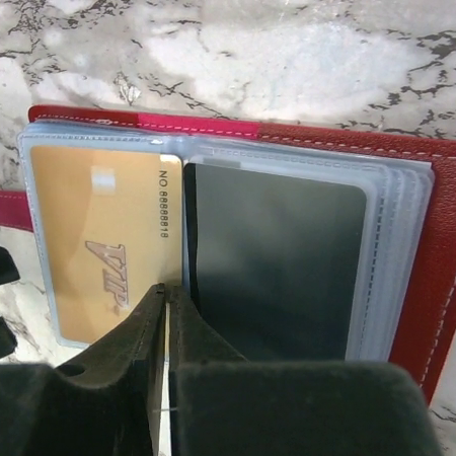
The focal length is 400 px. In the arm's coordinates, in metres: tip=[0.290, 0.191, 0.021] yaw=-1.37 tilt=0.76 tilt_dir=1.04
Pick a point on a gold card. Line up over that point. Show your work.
Gold card: at (110, 204)
Where the gripper would land: (181, 286)
Offset right in the picture ≈ -0.019 m
Offset up in the picture ≈ 0.034 m
Picture right, in the arm's axes = (cos(yaw), sin(yaw)) = (cos(-1.37), sin(-1.37)) = (0.199, -0.980)
Picture up, in the arm's axes = (-sin(yaw), cos(yaw)) = (0.980, 0.199)
Move = offset right · picture right + offset up · picture up = -0.019 · (0.199, -0.980) + 0.034 · (0.980, 0.199) = (0.030, 0.025) m
New position = tip + move = (0.290, 0.191) + (0.030, 0.025) = (0.320, 0.216) m
Length of the move = √(0.030² + 0.025²) = 0.039 m
Already lined up (within 0.02 m)? 0.039 ≥ 0.02, so no
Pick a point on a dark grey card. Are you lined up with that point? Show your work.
Dark grey card: at (275, 240)
Where the gripper would land: (181, 286)
Offset right in the picture ≈ 0.044 m
Offset up in the picture ≈ 0.034 m
Picture right, in the arm's axes = (cos(yaw), sin(yaw)) = (cos(-1.37), sin(-1.37)) = (0.199, -0.980)
Picture up, in the arm's axes = (-sin(yaw), cos(yaw)) = (0.980, 0.199)
Move = offset right · picture right + offset up · picture up = 0.044 · (0.199, -0.980) + 0.034 · (0.980, 0.199) = (0.042, -0.036) m
New position = tip + move = (0.290, 0.191) + (0.042, -0.036) = (0.332, 0.155) m
Length of the move = √(0.042² + (-0.036)²) = 0.055 m
Lined up (within 0.02 m)? 0.055 ≥ 0.02, so no
